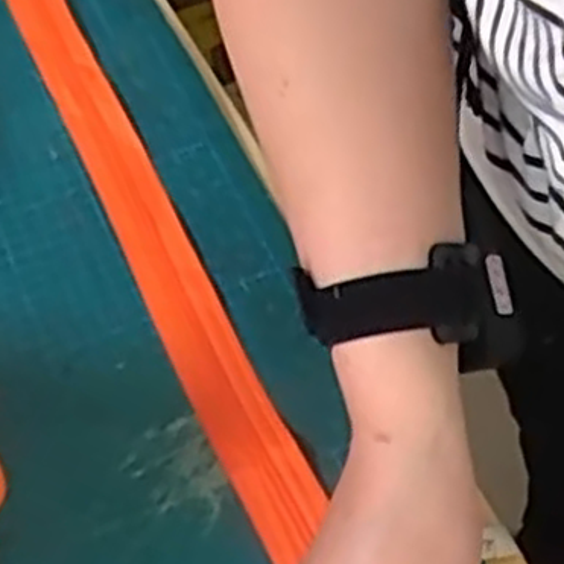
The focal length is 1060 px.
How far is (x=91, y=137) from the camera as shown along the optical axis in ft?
1.995

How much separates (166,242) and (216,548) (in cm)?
17.2

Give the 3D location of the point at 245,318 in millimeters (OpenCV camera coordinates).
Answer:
(-17, 18, 523)

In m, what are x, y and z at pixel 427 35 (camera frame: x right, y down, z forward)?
(0.052, -0.087, 0.382)

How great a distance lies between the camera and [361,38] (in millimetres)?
375

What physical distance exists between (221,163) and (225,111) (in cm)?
4.0

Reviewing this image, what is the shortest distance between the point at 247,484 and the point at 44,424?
10.5 centimetres

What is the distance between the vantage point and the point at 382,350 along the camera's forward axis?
36.7 cm

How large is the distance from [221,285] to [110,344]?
62mm

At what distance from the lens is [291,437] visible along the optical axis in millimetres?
471

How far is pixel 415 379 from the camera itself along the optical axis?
36.3 centimetres

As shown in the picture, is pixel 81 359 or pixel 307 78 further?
pixel 81 359

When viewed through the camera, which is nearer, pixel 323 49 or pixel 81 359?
pixel 323 49

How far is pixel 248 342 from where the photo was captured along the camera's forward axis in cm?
51.3

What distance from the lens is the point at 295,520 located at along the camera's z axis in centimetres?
44.6

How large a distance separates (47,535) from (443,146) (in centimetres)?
23.7

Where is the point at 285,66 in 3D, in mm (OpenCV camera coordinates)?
(2, -73, 374)

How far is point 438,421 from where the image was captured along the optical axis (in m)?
0.360

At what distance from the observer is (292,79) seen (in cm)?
37.5

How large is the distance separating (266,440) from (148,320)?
0.100 m
